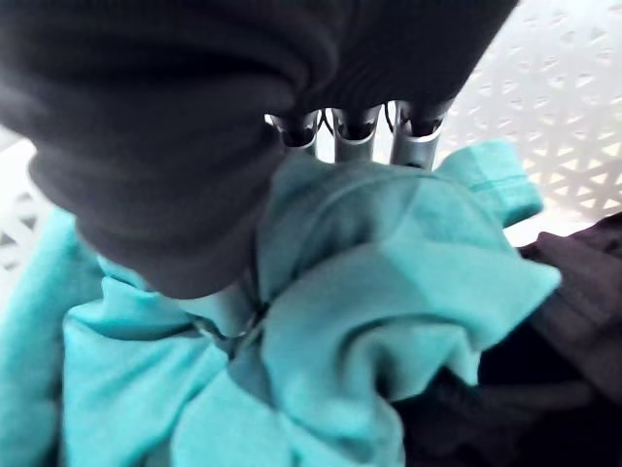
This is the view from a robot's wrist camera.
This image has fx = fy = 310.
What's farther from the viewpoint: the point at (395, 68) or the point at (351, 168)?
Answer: It would be the point at (351, 168).
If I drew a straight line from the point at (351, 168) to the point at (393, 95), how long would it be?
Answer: ~0.024 m
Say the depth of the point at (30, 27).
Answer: It's 0.038 m away.
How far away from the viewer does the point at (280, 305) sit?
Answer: The depth is 0.089 m.
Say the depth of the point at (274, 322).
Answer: Around 0.088 m.
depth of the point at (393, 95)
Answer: Roughly 0.083 m.
